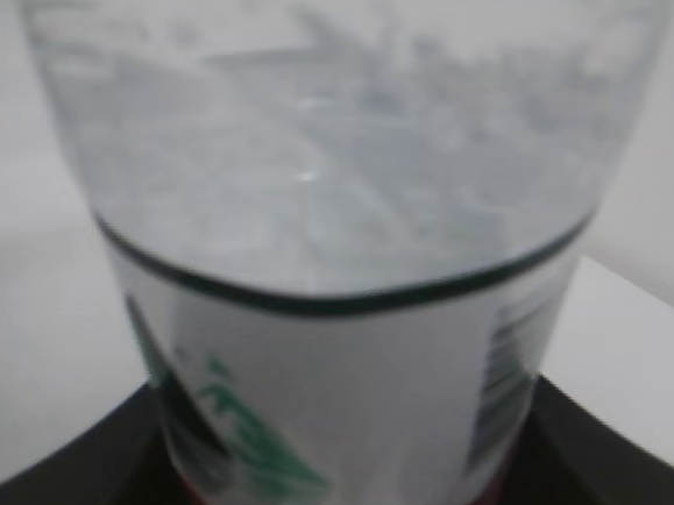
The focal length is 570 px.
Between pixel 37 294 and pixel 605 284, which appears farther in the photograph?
pixel 605 284

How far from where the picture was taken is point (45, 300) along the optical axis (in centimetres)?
30.1

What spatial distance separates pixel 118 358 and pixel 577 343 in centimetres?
24.5

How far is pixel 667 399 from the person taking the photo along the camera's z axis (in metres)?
0.297

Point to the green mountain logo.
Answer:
(234, 446)

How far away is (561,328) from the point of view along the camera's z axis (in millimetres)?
334

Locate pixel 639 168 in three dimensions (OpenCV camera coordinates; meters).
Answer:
(0.192, -0.054, 0.361)

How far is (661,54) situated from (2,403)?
382mm

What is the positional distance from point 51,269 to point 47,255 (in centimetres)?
1.4

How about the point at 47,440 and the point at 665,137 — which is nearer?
the point at 47,440

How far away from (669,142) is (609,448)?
32.7 centimetres

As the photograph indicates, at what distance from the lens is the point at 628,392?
0.975 ft

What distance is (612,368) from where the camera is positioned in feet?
1.020

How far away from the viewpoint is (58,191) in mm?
389

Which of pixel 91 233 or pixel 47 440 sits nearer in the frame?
pixel 47 440

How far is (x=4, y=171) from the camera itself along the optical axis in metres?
0.400

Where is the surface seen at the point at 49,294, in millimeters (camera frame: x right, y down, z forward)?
(-150, 22, 305)

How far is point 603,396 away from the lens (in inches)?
11.57
